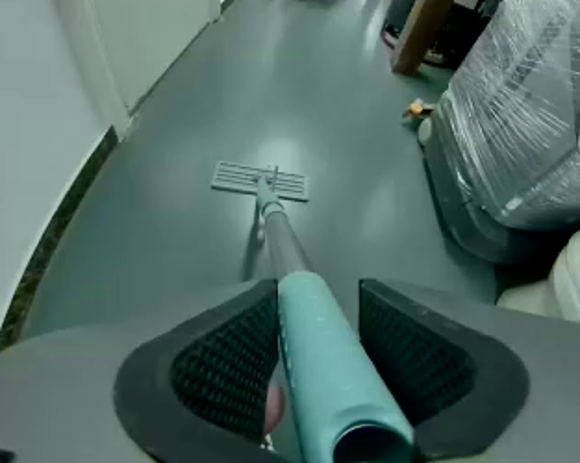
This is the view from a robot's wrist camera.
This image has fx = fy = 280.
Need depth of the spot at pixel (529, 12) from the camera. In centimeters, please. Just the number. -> 56.8
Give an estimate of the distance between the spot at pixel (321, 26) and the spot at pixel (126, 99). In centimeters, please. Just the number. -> 164.1
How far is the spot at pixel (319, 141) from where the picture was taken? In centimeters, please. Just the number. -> 134.1
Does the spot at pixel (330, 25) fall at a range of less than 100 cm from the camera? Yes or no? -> no
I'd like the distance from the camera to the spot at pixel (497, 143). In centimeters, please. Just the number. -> 83.3
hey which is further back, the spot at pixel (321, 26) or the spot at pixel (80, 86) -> spot at pixel (321, 26)
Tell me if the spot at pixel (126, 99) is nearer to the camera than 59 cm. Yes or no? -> no
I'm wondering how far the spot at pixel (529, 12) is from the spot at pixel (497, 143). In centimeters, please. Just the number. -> 50.9
